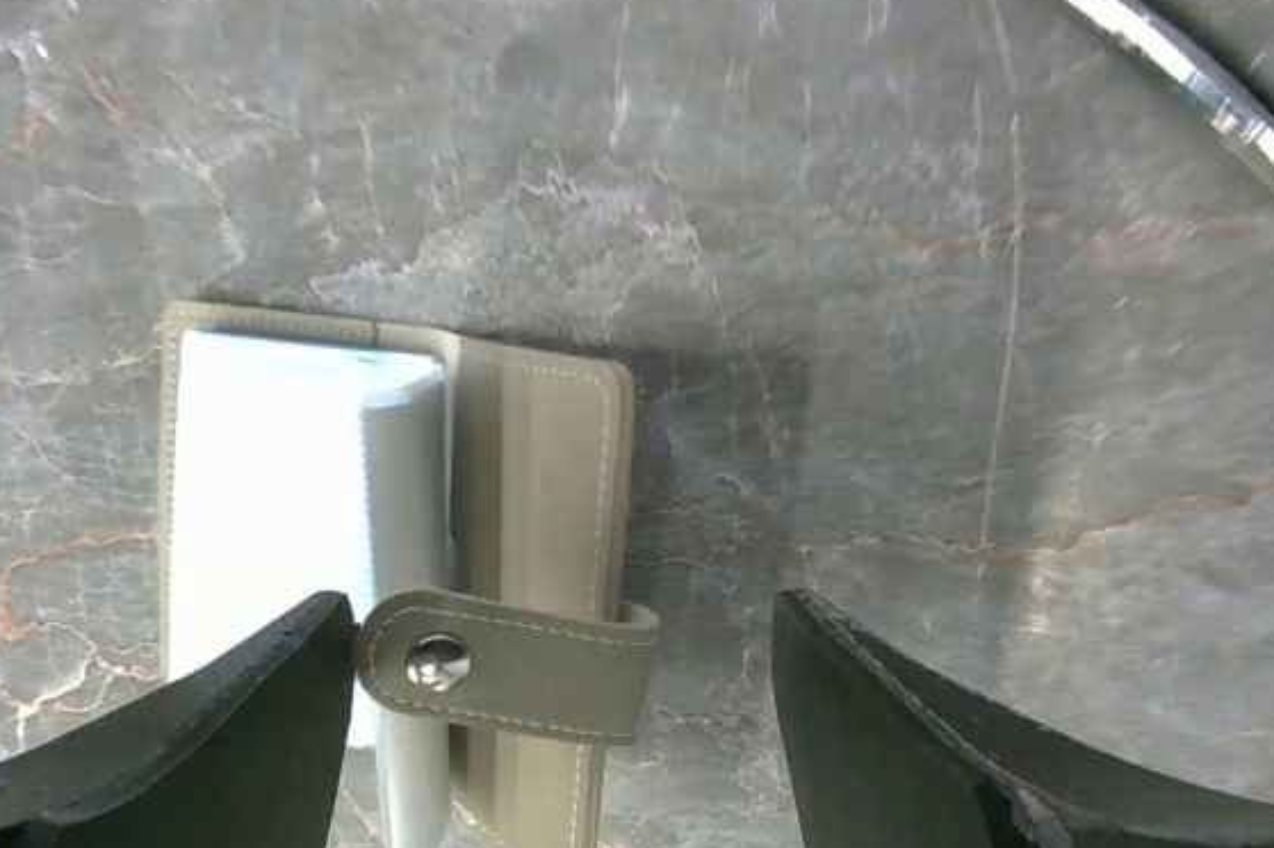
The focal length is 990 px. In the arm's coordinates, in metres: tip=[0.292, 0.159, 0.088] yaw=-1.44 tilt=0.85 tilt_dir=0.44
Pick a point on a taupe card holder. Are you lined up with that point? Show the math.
Taupe card holder: pixel (513, 655)
Spot straight below the gripper: (564, 611)
Offset right in the picture ≈ -0.006 m
Offset up in the picture ≈ -0.005 m
Picture right, in the arm's axes = (cos(yaw), sin(yaw)) = (cos(-1.44), sin(-1.44)) = (0.130, -0.991)
Picture up, in the arm's axes = (-sin(yaw), cos(yaw)) = (0.991, 0.130)
Move = offset right × picture right + offset up × picture up = -0.006 × (0.130, -0.991) + (-0.005) × (0.991, 0.130) = (-0.006, 0.005) m
Target = tip + move = (0.292, 0.159) + (-0.006, 0.005) = (0.286, 0.164) m
Length of the move = √((-0.006)² + 0.005²) = 0.008 m
Lined up (within 0.02 m)? 0.008 < 0.02, so yes
